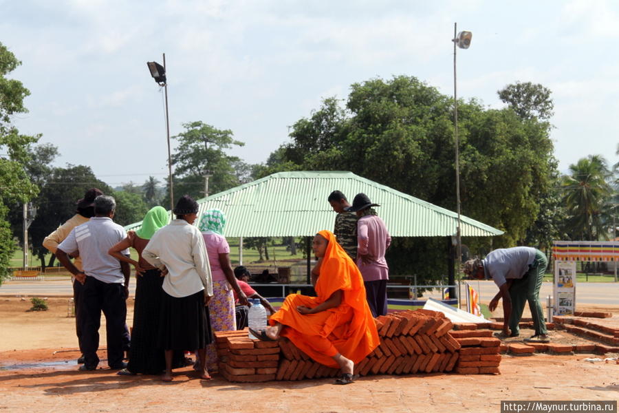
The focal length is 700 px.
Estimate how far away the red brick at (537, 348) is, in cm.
927.3
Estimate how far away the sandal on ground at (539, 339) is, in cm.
979.7
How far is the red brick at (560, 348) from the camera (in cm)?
916.4
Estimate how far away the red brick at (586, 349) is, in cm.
945.3
